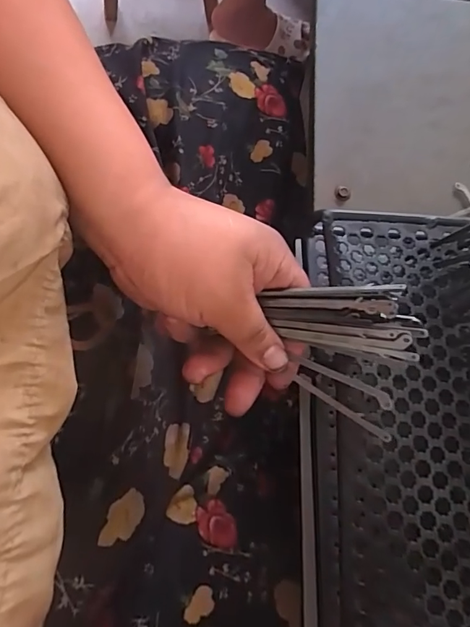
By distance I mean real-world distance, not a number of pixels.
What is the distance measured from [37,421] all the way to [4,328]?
0.045m

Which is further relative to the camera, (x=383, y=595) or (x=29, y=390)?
(x=383, y=595)

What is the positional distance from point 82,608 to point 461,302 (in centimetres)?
29.7

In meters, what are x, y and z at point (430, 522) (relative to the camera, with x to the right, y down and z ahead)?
(0.098, 0.101, 0.260)

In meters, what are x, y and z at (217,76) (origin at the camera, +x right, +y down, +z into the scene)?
(-0.018, -0.245, 0.423)

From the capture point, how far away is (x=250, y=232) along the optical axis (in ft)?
0.740

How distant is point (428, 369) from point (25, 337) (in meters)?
0.217

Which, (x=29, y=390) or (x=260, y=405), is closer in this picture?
(x=29, y=390)

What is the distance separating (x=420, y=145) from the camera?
1.270 ft

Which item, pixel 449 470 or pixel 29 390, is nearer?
pixel 29 390

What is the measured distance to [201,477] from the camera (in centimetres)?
43.6

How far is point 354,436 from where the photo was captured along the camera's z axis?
0.259 meters

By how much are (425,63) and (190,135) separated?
0.224 m

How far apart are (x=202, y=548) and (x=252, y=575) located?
0.166ft

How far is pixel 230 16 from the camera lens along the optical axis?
0.853 m

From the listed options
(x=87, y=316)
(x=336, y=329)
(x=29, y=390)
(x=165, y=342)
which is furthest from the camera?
(x=165, y=342)

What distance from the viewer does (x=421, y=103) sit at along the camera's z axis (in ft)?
1.264

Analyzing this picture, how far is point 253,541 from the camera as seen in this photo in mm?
442

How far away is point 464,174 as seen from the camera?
1.259 feet

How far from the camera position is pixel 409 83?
38.5 centimetres

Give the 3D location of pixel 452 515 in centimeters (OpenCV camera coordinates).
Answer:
(11.0, 9.8, 26.3)

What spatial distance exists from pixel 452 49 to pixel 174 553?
49.7 cm

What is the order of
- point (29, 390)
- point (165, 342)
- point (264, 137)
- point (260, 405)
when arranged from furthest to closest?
point (260, 405)
point (264, 137)
point (165, 342)
point (29, 390)
